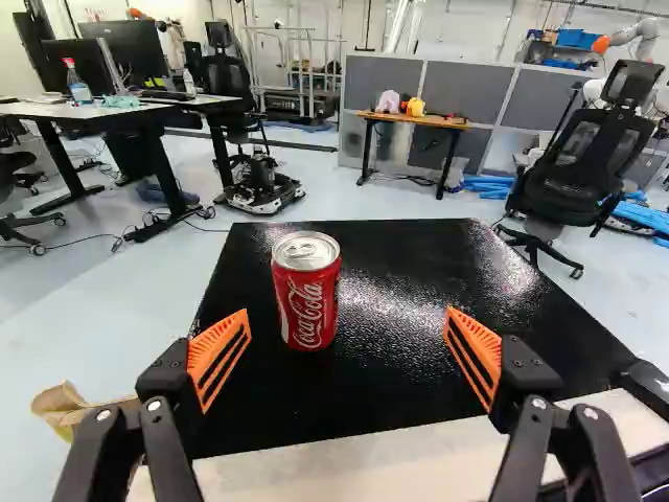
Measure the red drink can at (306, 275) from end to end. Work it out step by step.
Real size: about 11.6 cm
Edge pixels: (306, 230), (306, 350)
Apparent size = 350 - 230 = 120 px
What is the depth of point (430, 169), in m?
2.965
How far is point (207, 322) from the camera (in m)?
0.262
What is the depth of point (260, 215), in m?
2.104
